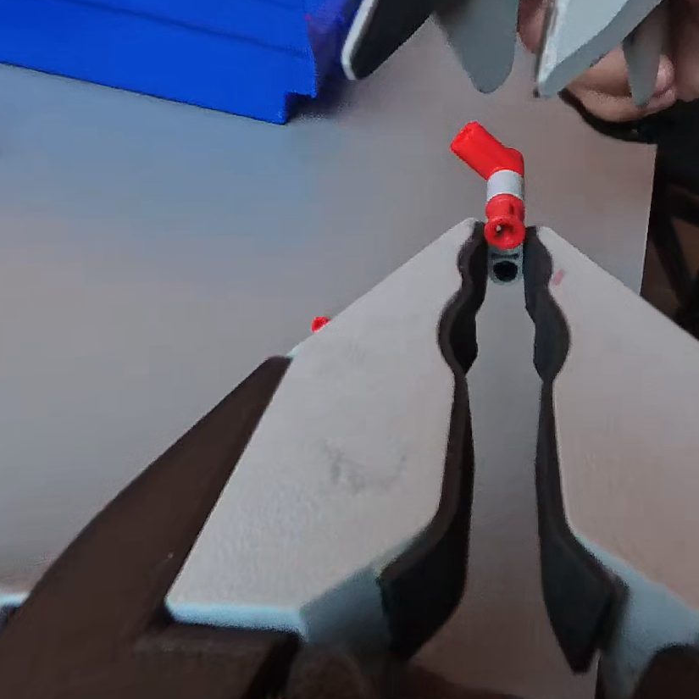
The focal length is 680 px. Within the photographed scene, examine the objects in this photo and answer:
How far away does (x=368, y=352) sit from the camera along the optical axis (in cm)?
9.9

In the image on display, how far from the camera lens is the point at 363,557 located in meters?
0.07

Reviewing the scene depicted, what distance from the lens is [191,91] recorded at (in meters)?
0.41

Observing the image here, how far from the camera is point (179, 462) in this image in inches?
3.44

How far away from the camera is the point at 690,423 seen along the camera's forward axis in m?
0.08

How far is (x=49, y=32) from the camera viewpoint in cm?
40.0

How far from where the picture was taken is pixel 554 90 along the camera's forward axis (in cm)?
13.4
